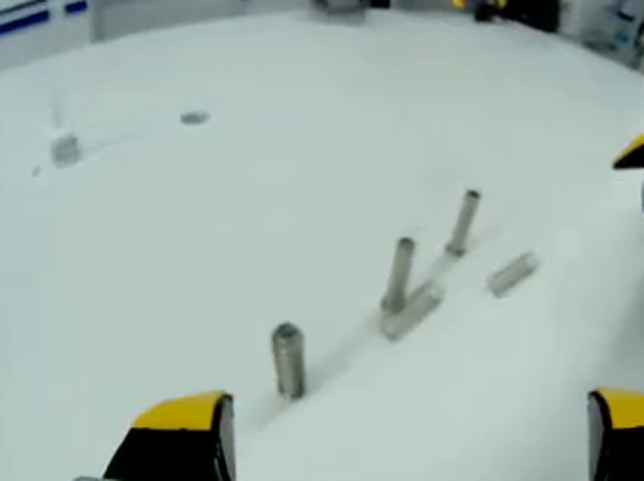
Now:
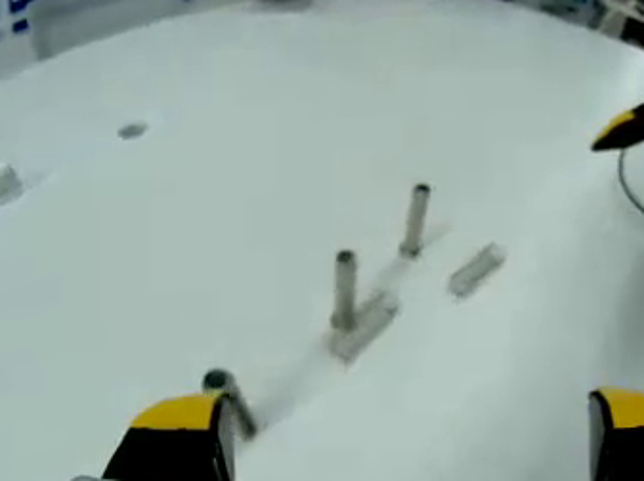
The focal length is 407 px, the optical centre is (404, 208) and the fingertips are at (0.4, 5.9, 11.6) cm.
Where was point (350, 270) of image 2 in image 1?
[408, 256]
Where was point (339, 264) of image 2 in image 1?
[398, 249]
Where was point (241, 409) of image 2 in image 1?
[299, 368]
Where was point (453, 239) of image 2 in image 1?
[498, 243]
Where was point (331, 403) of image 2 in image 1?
[377, 376]
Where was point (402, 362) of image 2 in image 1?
[443, 345]
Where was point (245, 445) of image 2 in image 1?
[295, 403]
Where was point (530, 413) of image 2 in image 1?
[552, 405]
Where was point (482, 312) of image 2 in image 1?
[516, 311]
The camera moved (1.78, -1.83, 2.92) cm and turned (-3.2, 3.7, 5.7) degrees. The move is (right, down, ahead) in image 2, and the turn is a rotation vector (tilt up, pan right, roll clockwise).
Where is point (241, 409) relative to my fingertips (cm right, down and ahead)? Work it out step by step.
In image 1: (299, 368)
Lens distortion: too large to triangulate
Depth by eye: about 16.0 cm
Right of the camera: about -7.5 cm
Down from the camera: about 9.3 cm
Offset = (right, down, depth) - fingertips = (-7.5, 9.3, 16.0) - (0.4, 5.9, 11.6) = (-7.9, 3.4, 4.4) cm
Would closing now pinch that exact spot? no
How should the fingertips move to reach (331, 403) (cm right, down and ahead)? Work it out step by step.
In image 1: (377, 376)
Lens distortion: too large to triangulate
Depth by eye: about 20.0 cm
Right of the camera: about -4.0 cm
Down from the camera: about 10.6 cm
Offset = (right, down, depth) - fingertips = (-4.0, 10.6, 20.0) - (0.4, 5.9, 11.6) = (-4.4, 4.7, 8.4) cm
Would closing now pinch that exact spot? no
